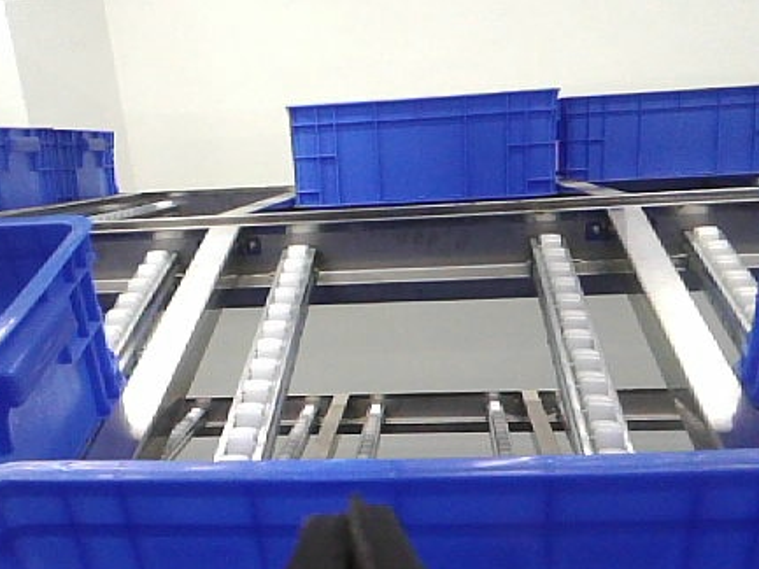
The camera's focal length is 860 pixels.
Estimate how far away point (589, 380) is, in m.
0.753
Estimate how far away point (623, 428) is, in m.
0.687
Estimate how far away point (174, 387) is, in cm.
79.1
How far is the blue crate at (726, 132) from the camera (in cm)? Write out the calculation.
True size ≈ 16.8 cm
Edge pixels: (677, 91), (681, 177)
Size in pixels = √((681 − 677)² + (177 − 91)²) = 86 px
Depth = focal length × true size ÷ size in pixels = 860 × 16.8 ÷ 86 = 168.0 cm
